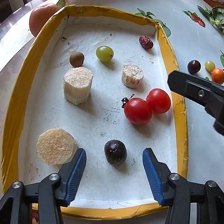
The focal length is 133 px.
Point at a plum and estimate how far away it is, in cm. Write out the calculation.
Pixel: (115, 152)
Edge pixels: (105, 155), (126, 149)
Span in the image = sqrt((126 - 105)^2 + (155 - 149)^2) = 22 px
Real span: about 2.2 cm
Distance from the camera = focal length * real span / span in the image = 133 * 2.2 / 22 = 13.3 cm
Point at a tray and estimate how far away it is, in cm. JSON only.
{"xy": [182, 126], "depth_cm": 14.0}
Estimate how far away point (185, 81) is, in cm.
8.9
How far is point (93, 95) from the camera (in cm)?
16.9
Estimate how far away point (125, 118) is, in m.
0.164
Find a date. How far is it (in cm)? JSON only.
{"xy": [146, 42], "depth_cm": 19.6}
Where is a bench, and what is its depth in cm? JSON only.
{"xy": [202, 46], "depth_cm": 24.5}
